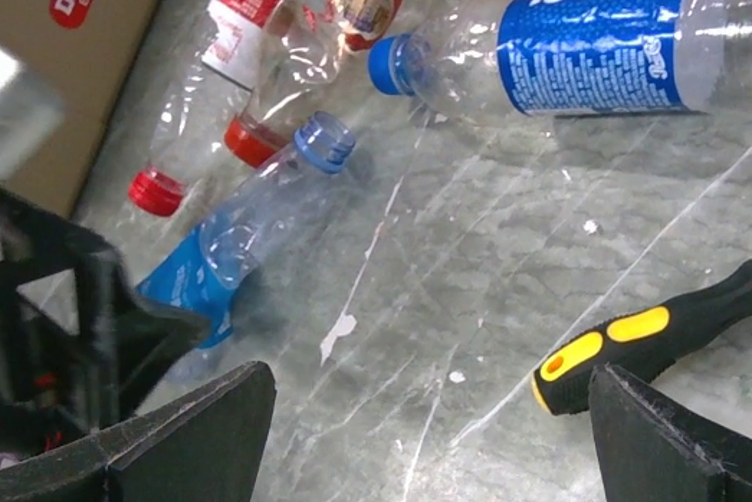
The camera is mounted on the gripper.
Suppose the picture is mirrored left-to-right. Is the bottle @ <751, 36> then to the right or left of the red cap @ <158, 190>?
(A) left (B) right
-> A
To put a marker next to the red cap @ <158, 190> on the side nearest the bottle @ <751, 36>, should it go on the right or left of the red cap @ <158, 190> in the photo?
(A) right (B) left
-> A
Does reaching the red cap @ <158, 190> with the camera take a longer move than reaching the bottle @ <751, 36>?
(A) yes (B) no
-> A
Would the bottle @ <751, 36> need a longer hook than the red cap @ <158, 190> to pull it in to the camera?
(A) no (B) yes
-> A
